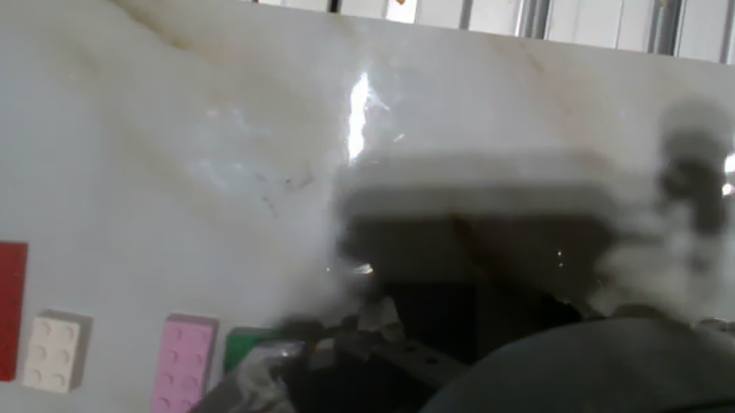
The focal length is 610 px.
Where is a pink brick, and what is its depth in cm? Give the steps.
Pixel: (188, 338)
Endpoints: (159, 361), (206, 370)
Apparent size = √((206 − 159)² + (370 − 361)²) = 48 px
True size ≈ 1.6 cm
Distance = focal length × true size ÷ apparent size = 610 × 1.6 ÷ 48 = 20.3 cm
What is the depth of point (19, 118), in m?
0.209
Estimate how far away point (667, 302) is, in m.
0.211
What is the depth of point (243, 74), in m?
0.209
